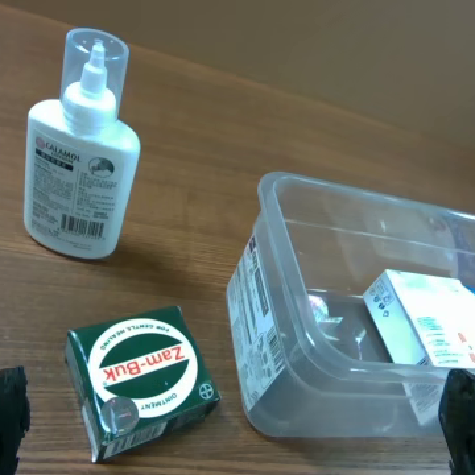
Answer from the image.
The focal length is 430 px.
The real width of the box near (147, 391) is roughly 6 cm.
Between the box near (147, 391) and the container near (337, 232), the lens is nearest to the box.
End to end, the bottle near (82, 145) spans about 14 cm.
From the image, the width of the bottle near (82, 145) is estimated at 6 cm.
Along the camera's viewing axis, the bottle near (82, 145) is 23 cm out.
